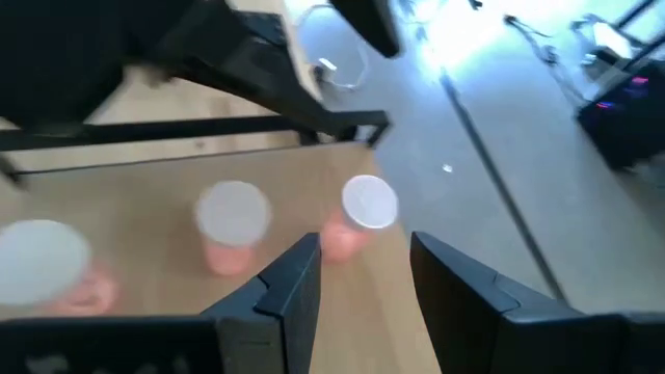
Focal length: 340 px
Please say distance from gripper finger tip until the white cap at [45, 249]. In inches, please. No need to be exact. Tell me briefly.
Answer:
From the end effector fingertips to the white cap at [45, 249] it is 4 inches.
